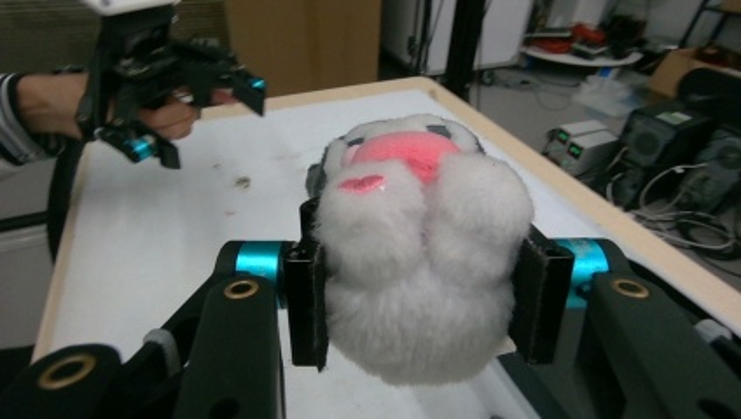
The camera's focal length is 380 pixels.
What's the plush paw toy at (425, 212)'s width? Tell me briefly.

The plush paw toy at (425, 212) is roughly 4.3 centimeters across.

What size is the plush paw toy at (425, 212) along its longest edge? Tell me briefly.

Measured end to end, the plush paw toy at (425, 212) is approximately 7.0 centimeters.

